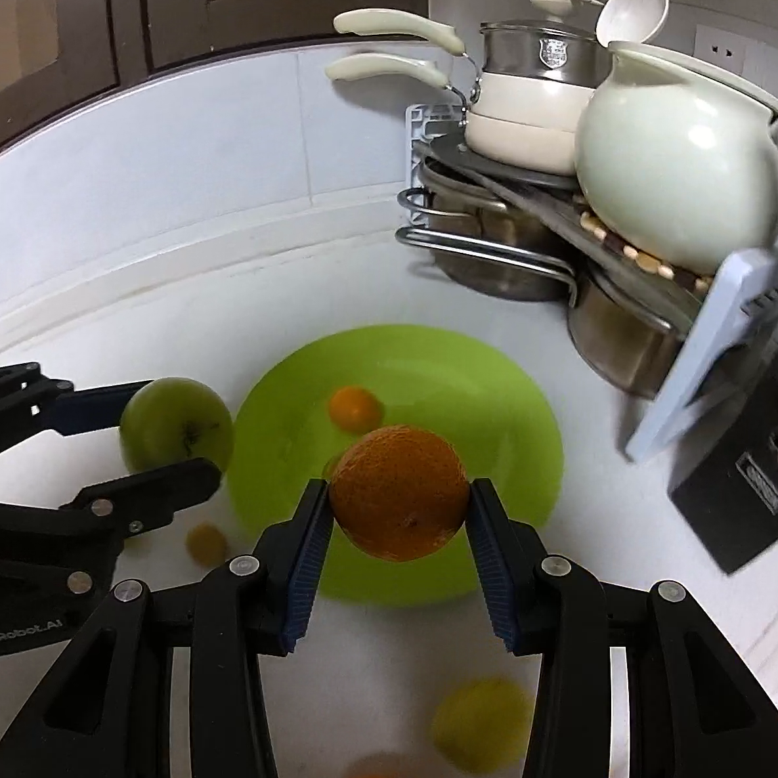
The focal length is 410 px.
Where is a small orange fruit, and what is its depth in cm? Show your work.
Position in the image: (354, 409)
Edge pixels: (331, 420), (378, 399)
Size in the image = √((378 - 331)² + (420 - 399)²) = 51 px
True size ≈ 3.4 cm
Depth = focal length · true size / size in the image = 410 · 3.4 / 51 = 27.3 cm
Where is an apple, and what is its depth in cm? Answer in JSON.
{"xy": [176, 425], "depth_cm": 13.1}
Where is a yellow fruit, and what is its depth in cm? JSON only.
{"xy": [481, 722], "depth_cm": 12.0}
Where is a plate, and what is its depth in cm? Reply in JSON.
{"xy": [458, 375], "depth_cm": 30.9}
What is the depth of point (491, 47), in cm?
27.4
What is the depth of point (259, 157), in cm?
39.6
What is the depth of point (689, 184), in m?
0.153
